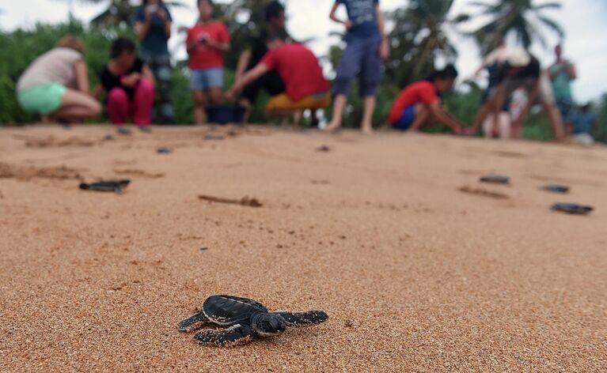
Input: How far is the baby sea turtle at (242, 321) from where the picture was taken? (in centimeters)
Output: roughly 31.5 cm
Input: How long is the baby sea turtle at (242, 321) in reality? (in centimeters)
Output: roughly 8.6 cm
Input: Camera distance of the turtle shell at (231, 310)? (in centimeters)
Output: roughly 31.6 cm
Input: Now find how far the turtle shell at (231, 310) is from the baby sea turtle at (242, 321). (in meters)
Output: roughly 0.009 m
